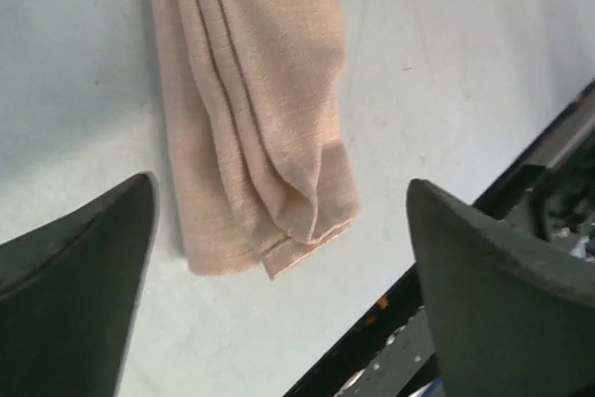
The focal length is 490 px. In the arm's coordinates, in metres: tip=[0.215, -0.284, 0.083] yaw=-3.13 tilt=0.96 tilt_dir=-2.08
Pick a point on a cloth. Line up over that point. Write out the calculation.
Cloth: pixel (252, 48)
Going straight down, the gripper lands at: (185, 161)
Error right in the image: about 0.027 m
Error up in the image: about 0.047 m
Image right, in the arm's axes = (cos(yaw), sin(yaw)) = (cos(-3.13), sin(-3.13)) = (-1.000, -0.012)
Image up, in the arm's axes = (-sin(yaw), cos(yaw)) = (0.012, -1.000)
Move = error right * image right + error up * image up = 0.027 * (-1.000, -0.012) + 0.047 * (0.012, -1.000) = (-0.026, -0.047) m
Goal = tip + move = (0.215, -0.284) + (-0.026, -0.047) = (0.189, -0.331) m
Distance to move = sqrt((-0.026)^2 + (-0.047)^2) = 0.054 m
Already lined up (within 0.02 m)? 0.054 >= 0.02, so no
